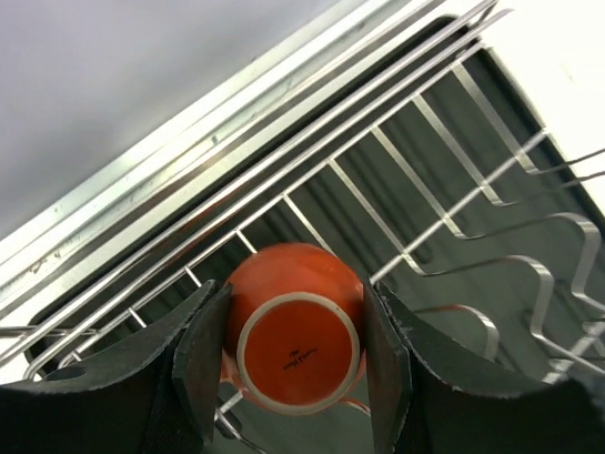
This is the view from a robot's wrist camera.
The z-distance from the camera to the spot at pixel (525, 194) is 27 cm.
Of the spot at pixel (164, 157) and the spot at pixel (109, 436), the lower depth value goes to the spot at pixel (109, 436).
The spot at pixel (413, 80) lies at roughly 25 cm from the camera.
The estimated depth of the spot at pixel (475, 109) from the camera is 26 cm.
